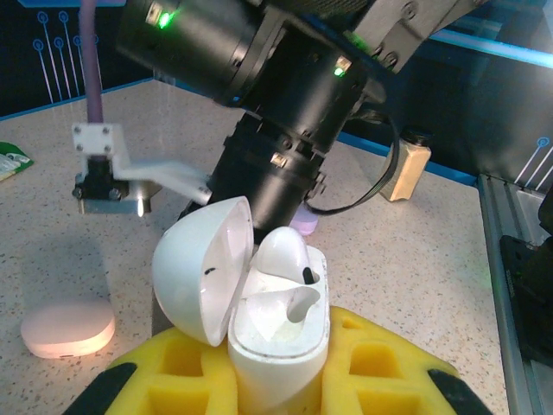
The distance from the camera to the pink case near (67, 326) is 23.6cm.
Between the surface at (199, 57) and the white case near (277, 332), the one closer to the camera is the white case near (277, 332).
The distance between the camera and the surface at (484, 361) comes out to 30.0cm.
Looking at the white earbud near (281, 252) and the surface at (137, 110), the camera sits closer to the white earbud near (281, 252).
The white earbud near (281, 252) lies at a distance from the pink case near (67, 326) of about 22.8cm.
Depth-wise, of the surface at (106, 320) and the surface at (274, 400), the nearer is the surface at (274, 400).
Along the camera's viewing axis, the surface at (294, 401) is 6.4cm out.
